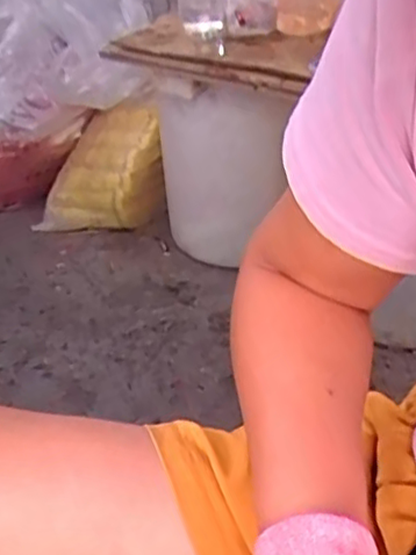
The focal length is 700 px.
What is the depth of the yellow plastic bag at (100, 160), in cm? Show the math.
Edge pixels: (46, 198), (164, 198)
True size ≈ 26.6 cm
Apparent size = 164 - 46 = 118 px
Depth = focal length * true size / apparent size = 700 * 26.6 / 118 = 157.8 cm
